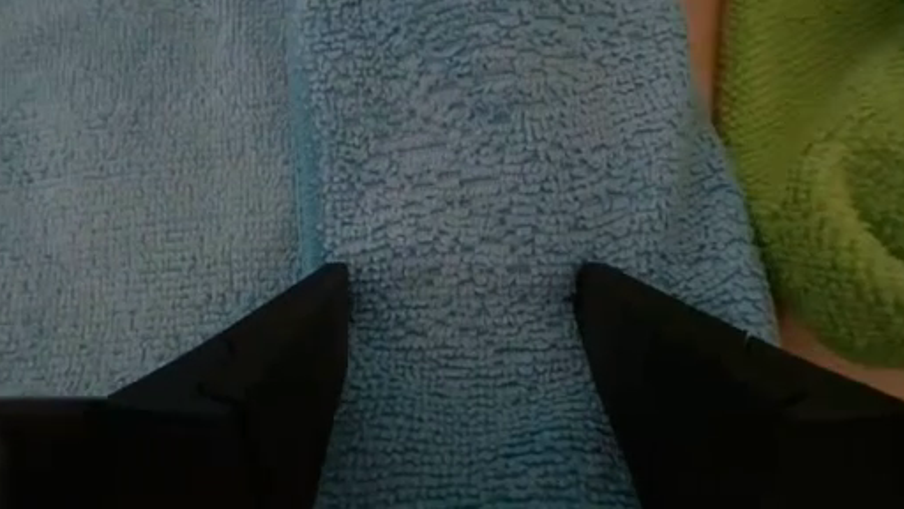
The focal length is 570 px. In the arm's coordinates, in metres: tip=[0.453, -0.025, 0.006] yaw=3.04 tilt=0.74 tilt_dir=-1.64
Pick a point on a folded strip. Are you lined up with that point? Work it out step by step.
Folded strip: at (461, 138)
Spot straight below the gripper: (476, 296)
Error right in the image ≈ -0.002 m
Error up in the image ≈ 0.030 m
Image right, in the arm's axes = (cos(yaw), sin(yaw)) = (cos(3.04), sin(3.04)) = (-0.995, 0.101)
Image up, in the arm's axes = (-sin(yaw), cos(yaw)) = (-0.101, -0.995)
Move = error right × image right + error up × image up = -0.002 × (-0.995, 0.101) + 0.030 × (-0.101, -0.995) = (-0.001, -0.030) m
Goal = tip + move = (0.453, -0.025) + (-0.001, -0.030) = (0.452, -0.055) m
Length of the move = √((-0.001)² + (-0.030)²) = 0.030 m
Lined up (within 0.02 m)? 0.030 ≥ 0.02, so no
